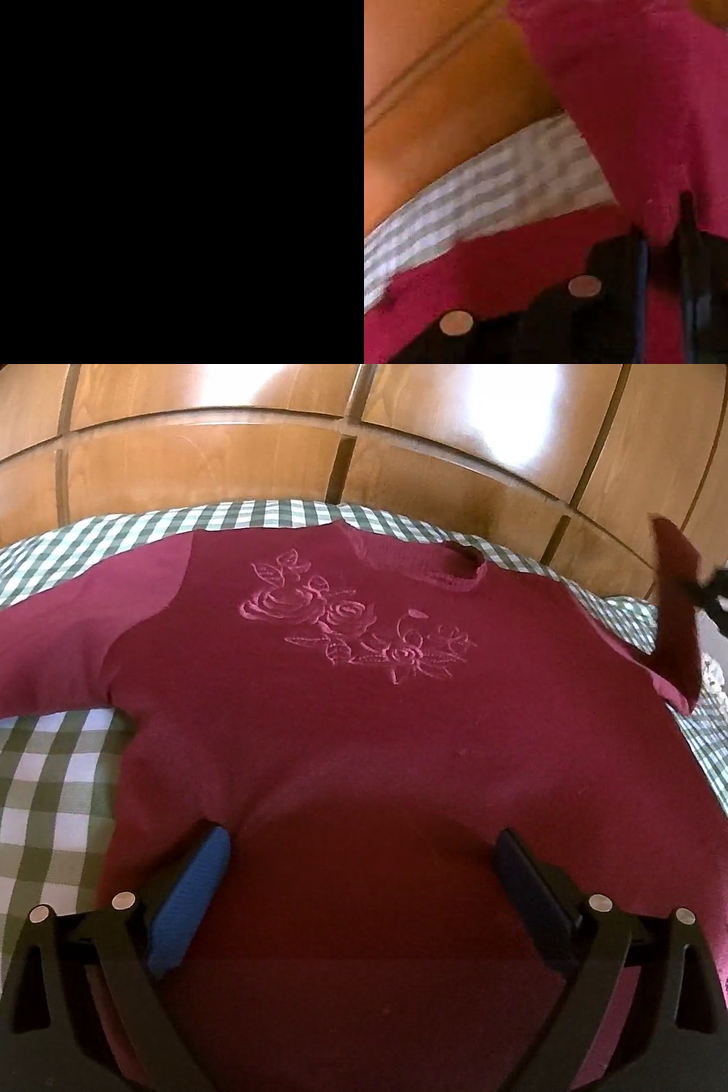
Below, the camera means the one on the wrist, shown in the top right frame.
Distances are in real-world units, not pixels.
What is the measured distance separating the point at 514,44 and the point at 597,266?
341 millimetres

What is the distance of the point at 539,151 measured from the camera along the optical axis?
0.401 meters

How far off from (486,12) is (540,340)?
35.5cm

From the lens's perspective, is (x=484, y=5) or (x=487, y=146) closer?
(x=484, y=5)

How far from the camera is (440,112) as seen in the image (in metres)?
0.463

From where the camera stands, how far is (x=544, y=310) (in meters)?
0.079

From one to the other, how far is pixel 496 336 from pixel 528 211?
0.297 meters

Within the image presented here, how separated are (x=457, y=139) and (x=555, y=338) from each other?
0.443m

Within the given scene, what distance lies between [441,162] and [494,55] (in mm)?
177

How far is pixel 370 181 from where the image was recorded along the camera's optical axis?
0.554 m

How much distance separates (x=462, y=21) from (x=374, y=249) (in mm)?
360

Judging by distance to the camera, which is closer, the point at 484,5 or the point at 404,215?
the point at 484,5

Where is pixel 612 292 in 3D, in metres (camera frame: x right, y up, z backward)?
(0.013, -0.024, -0.085)

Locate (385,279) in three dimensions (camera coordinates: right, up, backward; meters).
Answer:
(-0.217, -0.133, -0.501)

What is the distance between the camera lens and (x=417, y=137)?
0.491 metres

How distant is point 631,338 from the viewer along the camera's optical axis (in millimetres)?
74

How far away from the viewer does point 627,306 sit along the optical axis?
0.081 meters

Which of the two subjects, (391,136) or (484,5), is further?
(391,136)

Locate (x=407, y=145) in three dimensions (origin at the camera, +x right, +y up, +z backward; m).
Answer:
(-0.181, 0.040, -0.502)

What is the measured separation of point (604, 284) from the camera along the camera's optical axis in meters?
0.088

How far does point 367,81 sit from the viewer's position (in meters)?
0.428
